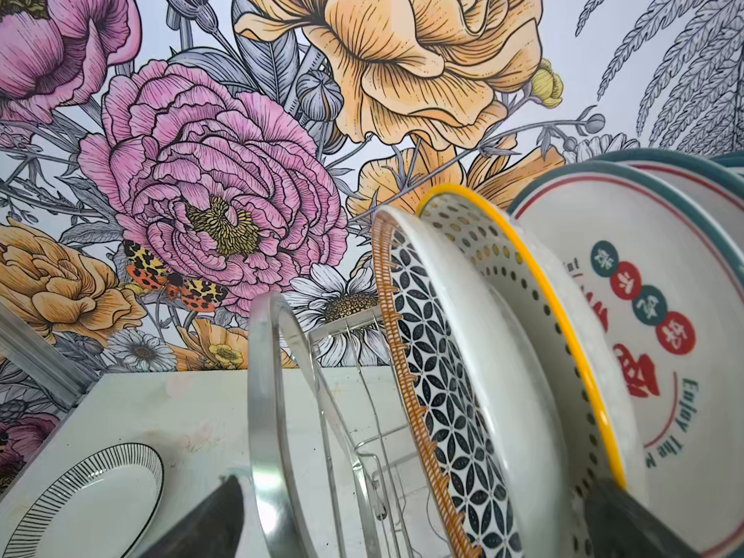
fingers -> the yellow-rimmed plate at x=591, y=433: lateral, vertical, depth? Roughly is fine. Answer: Right 2 in / up 1 in / forward 0 in.
